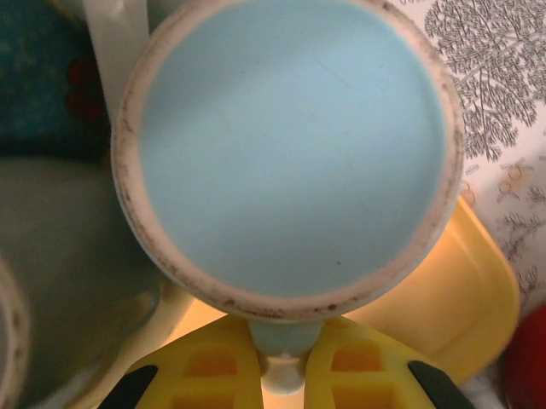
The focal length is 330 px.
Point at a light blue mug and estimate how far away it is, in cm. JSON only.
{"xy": [289, 145], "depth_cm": 5.4}
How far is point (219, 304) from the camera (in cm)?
5.3
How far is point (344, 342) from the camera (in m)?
0.07
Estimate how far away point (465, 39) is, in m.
0.17
